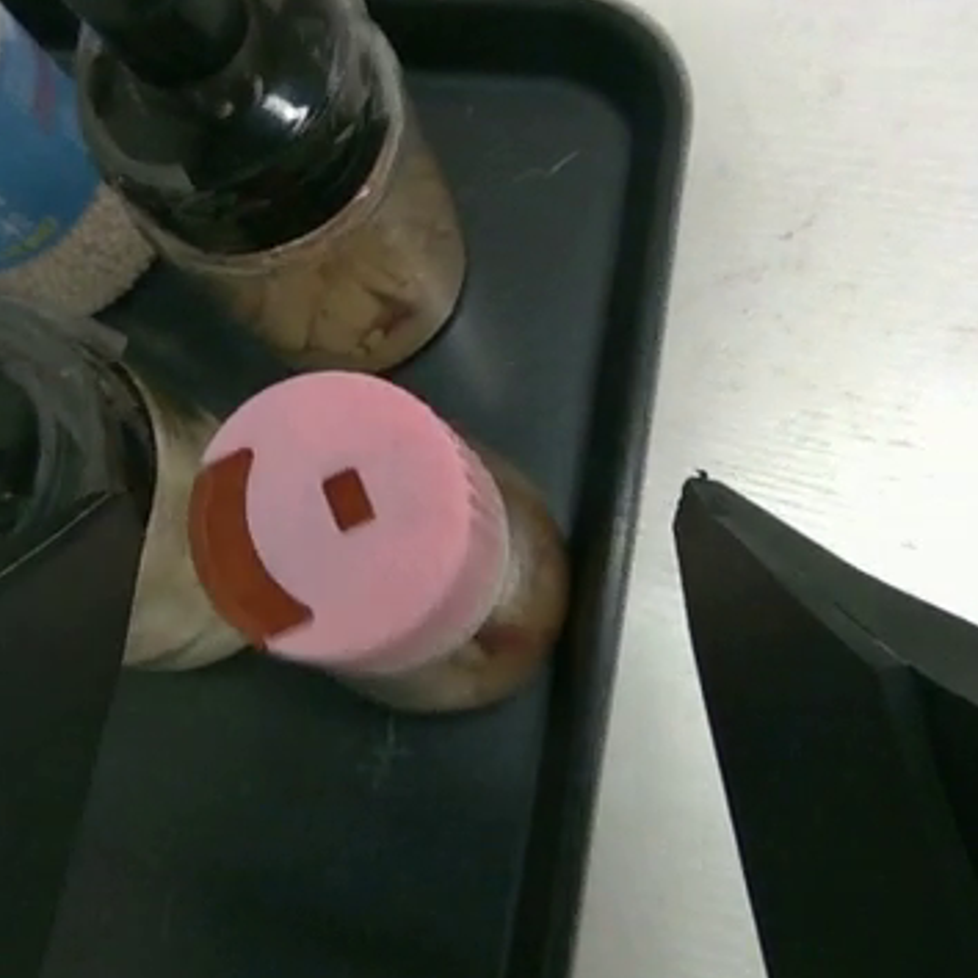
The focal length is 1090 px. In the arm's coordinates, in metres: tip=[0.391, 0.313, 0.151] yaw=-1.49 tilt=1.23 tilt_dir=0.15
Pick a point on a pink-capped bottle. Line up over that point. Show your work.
Pink-capped bottle: pixel (355, 559)
Where the gripper would land: (436, 543)
Gap right in the image ≈ -0.013 m
Gap up in the image ≈ -0.002 m
Image right, in the arm's axes = (cos(yaw), sin(yaw)) = (cos(-1.49), sin(-1.49)) = (0.081, -0.997)
Image up, in the arm's axes = (-sin(yaw), cos(yaw)) = (0.997, 0.081)
Move = gap right × image right + gap up × image up = -0.013 × (0.081, -0.997) + (-0.002) × (0.997, 0.081) = (-0.003, 0.013) m
Target = tip + move = (0.391, 0.313) + (-0.003, 0.013) = (0.388, 0.326) m
Length of the move = √((-0.003)² + 0.013²) = 0.013 m
Lined up before the move (within 0.02 m)? 0.013 < 0.02, so yes
